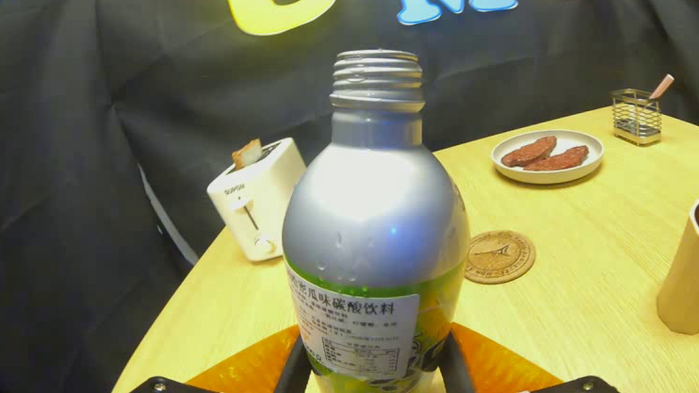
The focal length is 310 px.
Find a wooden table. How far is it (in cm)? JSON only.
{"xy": [593, 326], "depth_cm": 19.4}
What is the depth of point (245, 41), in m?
0.585
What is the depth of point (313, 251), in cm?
8.1
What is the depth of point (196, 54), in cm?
58.0
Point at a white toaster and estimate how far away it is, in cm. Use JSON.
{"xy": [255, 198], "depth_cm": 39.7}
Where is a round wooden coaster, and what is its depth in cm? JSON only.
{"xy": [500, 255], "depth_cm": 31.8}
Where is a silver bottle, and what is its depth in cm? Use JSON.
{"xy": [375, 231], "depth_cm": 7.7}
